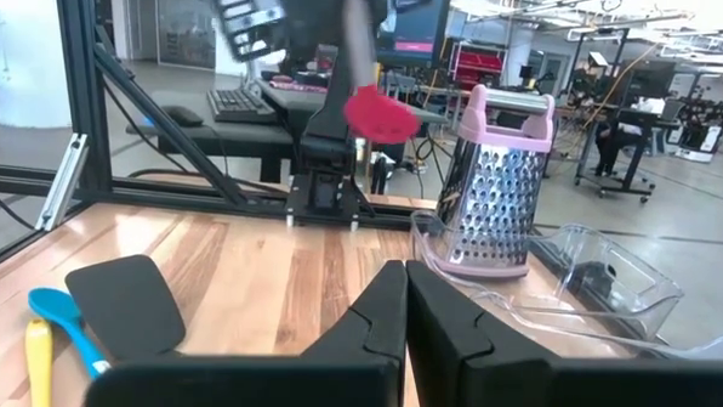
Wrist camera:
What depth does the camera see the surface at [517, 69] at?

~4.58 m.

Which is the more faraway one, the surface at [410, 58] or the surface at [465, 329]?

The surface at [410, 58].

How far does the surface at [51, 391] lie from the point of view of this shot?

~0.30 m.

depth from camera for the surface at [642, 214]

~3.97 m.

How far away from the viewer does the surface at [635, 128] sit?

~4.22 m.

